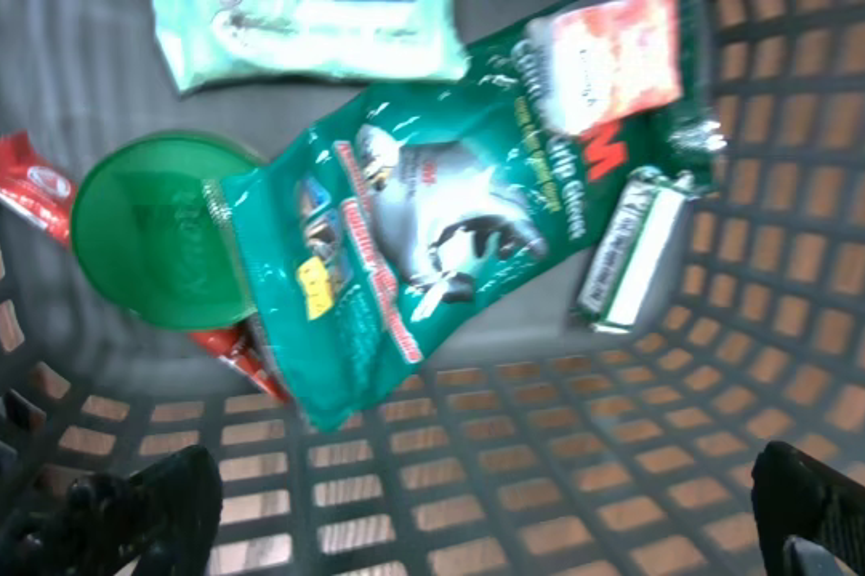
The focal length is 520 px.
In gripper coordinates, how is the red-and-white packet at x=16, y=175 offset from the fingertips (cm)? Answer in a sentence.
Expressed in the hand's own frame, the displacement to the red-and-white packet at x=16, y=175 is 18cm to the left, 2cm up and 13cm forward.
